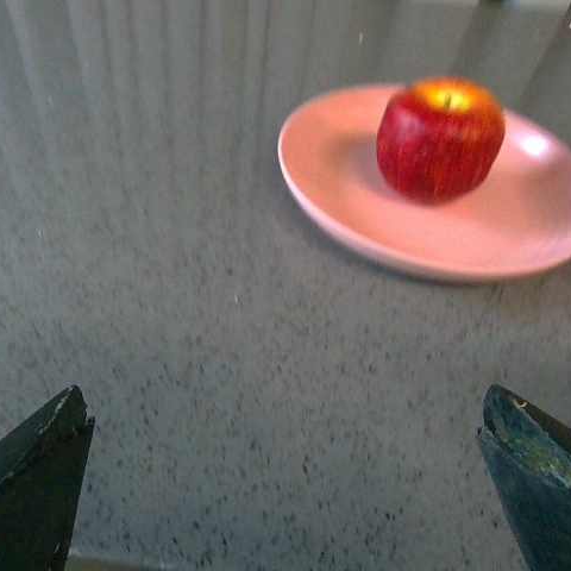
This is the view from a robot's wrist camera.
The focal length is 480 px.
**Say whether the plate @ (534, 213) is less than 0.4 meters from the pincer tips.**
yes

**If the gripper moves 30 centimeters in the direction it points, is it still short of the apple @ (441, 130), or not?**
no

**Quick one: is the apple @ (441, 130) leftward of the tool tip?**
no

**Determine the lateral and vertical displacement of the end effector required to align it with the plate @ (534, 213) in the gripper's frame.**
right by 0.184 meters, down by 0.038 meters

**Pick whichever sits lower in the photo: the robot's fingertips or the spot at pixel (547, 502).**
the spot at pixel (547, 502)

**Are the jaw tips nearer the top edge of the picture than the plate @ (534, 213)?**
no

